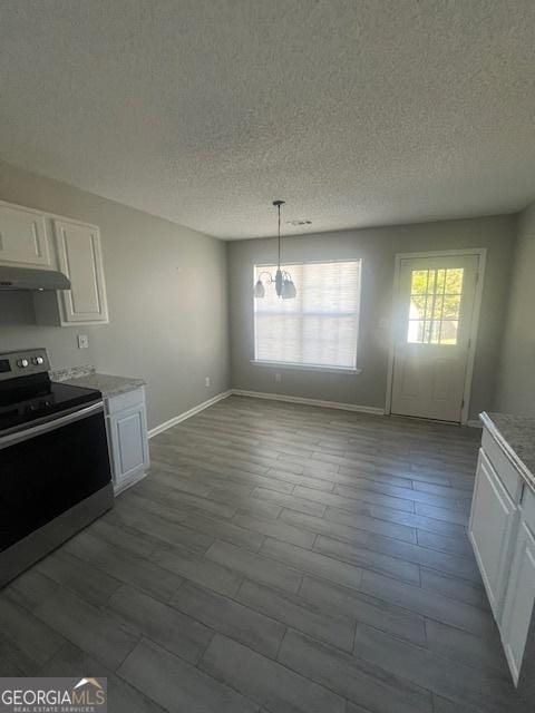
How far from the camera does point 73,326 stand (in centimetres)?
265

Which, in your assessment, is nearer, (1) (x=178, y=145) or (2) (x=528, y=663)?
(2) (x=528, y=663)

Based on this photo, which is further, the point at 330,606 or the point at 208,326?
the point at 208,326

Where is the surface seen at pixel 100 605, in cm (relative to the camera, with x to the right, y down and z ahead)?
(-89, 133, 159)

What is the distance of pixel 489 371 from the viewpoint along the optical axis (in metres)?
3.72

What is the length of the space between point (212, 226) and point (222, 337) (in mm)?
1723

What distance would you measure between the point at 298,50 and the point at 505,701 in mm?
2740

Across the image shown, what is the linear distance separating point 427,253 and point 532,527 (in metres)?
3.42

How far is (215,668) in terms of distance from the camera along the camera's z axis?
4.29 ft

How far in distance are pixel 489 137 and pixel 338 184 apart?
106cm

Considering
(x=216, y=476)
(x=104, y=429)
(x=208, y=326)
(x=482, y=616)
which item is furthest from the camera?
(x=208, y=326)

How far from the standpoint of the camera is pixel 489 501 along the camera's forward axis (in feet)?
5.32

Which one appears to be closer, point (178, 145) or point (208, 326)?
point (178, 145)

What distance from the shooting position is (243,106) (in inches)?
61.9

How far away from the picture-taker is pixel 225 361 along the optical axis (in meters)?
5.11

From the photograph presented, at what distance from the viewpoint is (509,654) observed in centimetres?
128

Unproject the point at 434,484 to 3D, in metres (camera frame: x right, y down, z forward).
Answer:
(1.46, 1.12, 2.62)

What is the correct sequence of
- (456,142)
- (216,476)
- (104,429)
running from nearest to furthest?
(456,142) → (104,429) → (216,476)

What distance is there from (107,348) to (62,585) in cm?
196

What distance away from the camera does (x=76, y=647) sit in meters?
1.39

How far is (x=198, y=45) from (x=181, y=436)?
3.35 meters

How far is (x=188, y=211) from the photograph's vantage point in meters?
3.27

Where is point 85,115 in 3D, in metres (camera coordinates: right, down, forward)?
(-0.99, -1.31, 1.62)
